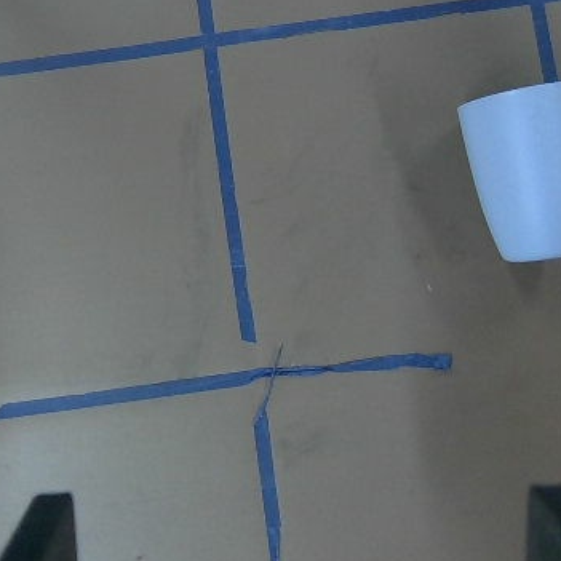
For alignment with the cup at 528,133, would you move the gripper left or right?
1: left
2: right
2: right
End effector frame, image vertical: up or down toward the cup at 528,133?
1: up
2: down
1: up
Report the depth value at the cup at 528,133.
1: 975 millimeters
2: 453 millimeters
2: 453 millimeters
